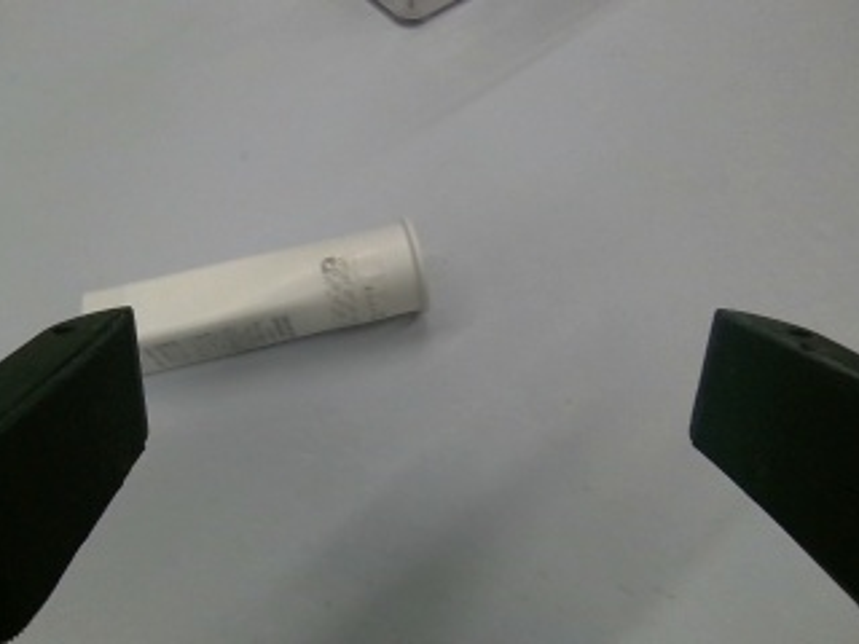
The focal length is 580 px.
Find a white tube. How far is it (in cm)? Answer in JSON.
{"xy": [224, 309], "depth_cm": 14.8}
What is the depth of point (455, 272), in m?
0.174
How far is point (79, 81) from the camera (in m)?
0.222
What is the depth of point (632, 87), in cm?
20.7
